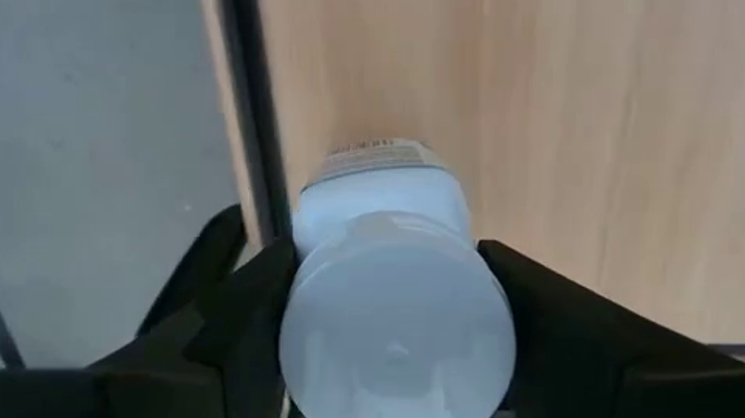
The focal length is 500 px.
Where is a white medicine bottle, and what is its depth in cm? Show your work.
Location: (395, 316)
Edges: (290, 293), (504, 293)
Size in pixels = 504 - 290 = 214 px
True size: about 3.4 cm
Distance from the camera = focal length * true size / size in pixels = 500 * 3.4 / 214 = 7.9 cm
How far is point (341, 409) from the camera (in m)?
0.084
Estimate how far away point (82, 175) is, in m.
0.892
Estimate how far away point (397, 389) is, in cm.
8.3
